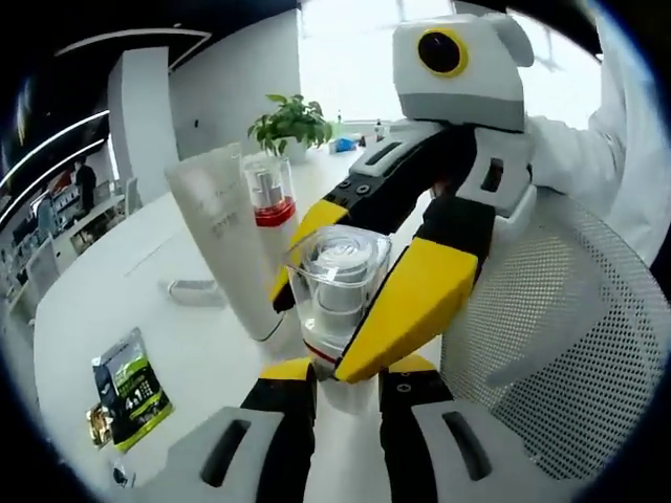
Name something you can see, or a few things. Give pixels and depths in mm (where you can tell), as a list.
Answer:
- white table (115, 304)
- potted plant (295, 125): 834 mm
- white tube (225, 239): 126 mm
- clear cap (336, 282)
- white mesh chair (545, 346)
- small red-collared bottle (271, 189): 162 mm

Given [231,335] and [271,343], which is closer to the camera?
[271,343]

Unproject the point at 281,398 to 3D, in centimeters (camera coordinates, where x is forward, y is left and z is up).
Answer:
(6.8, 2.2, -5.5)

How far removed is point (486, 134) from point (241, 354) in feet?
0.871

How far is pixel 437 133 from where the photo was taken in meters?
0.099

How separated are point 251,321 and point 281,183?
11.3 cm

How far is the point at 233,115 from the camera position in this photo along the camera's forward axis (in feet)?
7.582

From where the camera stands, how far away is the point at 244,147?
8.331 ft

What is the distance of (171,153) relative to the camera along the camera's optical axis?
2088 millimetres

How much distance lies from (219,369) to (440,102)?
0.920 ft

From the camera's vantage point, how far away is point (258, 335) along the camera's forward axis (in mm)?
175

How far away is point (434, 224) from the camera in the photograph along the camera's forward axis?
0.062 m

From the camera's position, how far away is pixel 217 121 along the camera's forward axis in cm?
237.9

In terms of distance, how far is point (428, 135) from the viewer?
100mm

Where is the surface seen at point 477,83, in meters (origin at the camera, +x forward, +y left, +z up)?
(0.065, -0.062, 0.077)

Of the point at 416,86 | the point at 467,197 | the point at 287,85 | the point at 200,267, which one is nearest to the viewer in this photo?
the point at 467,197

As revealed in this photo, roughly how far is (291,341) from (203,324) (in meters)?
0.120

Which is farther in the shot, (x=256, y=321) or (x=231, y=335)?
(x=231, y=335)
